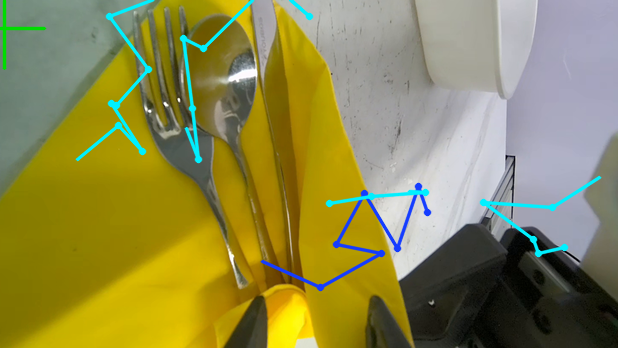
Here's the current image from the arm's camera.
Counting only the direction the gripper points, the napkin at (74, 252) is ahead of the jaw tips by 1.0 cm.
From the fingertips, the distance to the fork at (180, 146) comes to 7.9 cm.
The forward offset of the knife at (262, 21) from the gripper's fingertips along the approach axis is 8.7 cm.
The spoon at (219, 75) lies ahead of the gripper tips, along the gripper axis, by 5.0 cm.
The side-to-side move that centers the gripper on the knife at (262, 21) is 2.6 cm to the left.
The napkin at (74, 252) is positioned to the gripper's left.
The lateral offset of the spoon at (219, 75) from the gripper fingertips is 3.7 cm to the left.
